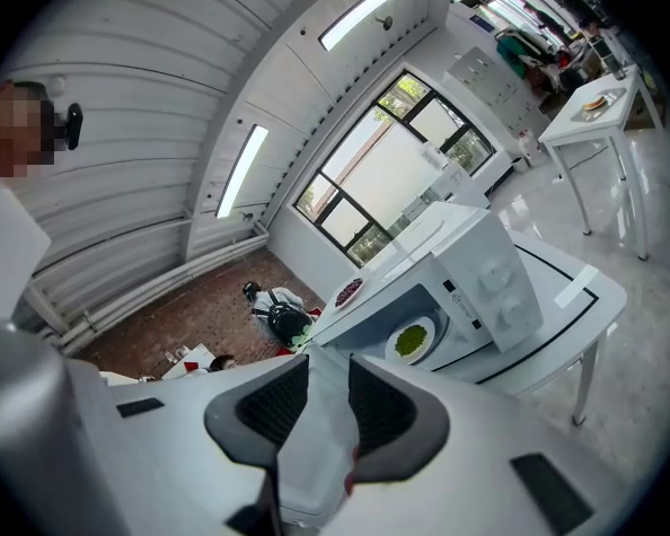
Query: how far apart the spot at (179, 330) and the spot at (423, 130)
(in centimetres)
Result: 508.0 cm.
Query: how far away is the spot at (334, 313) from the camera in this shot
(in centimetres)
Result: 40.8 cm.
Query: The spot at (411, 309) from the spot at (226, 233), distance in centimetres?
Result: 346.3 cm.
Query: Estimate the distance from the camera to the spot at (179, 330). (in centimetres)
Result: 176.5 cm.
